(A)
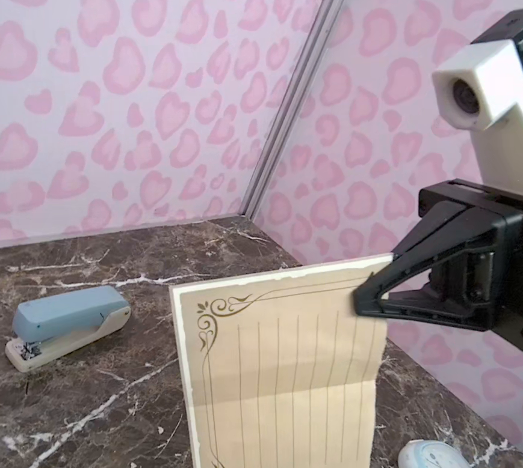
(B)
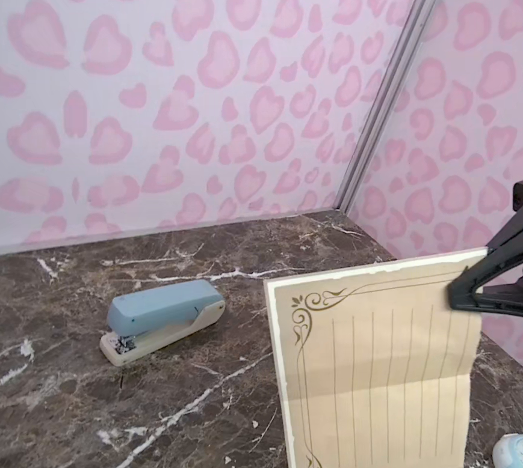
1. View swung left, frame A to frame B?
Yes.
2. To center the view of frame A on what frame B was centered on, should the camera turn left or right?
Left.
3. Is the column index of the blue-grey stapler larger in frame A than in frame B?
No.
